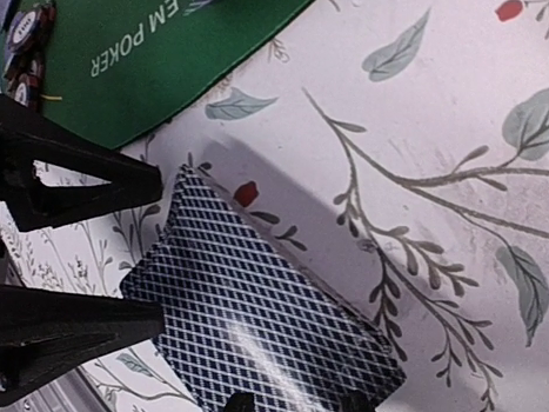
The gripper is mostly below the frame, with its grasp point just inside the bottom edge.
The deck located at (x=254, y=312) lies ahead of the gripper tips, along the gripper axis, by one inch.
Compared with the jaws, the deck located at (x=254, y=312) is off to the left.
